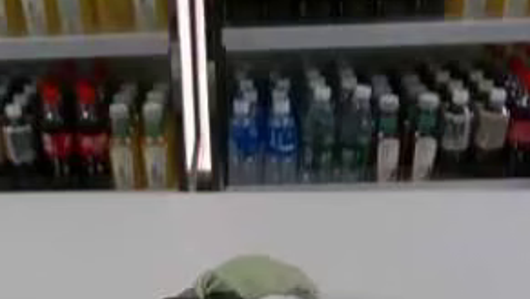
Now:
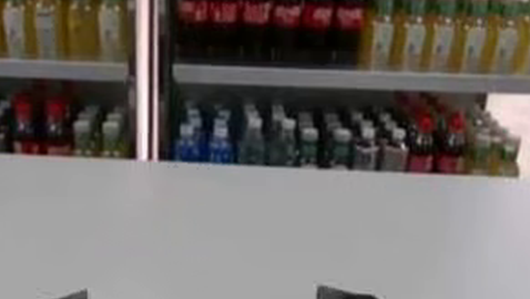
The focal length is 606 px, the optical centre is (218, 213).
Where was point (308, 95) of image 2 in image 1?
[383, 54]
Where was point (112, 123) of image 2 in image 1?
[153, 104]
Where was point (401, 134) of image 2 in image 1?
[501, 95]
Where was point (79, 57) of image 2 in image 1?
[110, 29]
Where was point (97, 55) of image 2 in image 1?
[131, 25]
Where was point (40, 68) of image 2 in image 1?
[67, 45]
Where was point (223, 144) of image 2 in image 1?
[284, 121]
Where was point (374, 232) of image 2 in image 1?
out of view
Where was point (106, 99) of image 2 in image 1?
[145, 75]
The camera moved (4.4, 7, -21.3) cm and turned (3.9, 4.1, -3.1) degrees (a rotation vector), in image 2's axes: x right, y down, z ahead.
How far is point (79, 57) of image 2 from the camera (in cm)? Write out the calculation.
Match in image 1: (110, 29)
Lens distortion: small
Corrected for the turn = (110, 29) rotated by (-3.9, -4.1, 3.1) degrees = (76, 64)
Shift in y = 64 − 57 = 7 px, too small to triangulate
Estimated depth ≈ 139.9 cm
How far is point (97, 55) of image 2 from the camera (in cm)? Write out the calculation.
Match in image 1: (131, 25)
Lens distortion: small
Corrected for the turn = (131, 25) rotated by (-3.9, -4.1, 3.1) degrees = (97, 62)
Shift in y = 62 − 55 = 7 px, too small to triangulate
Estimated depth ≈ 139.8 cm
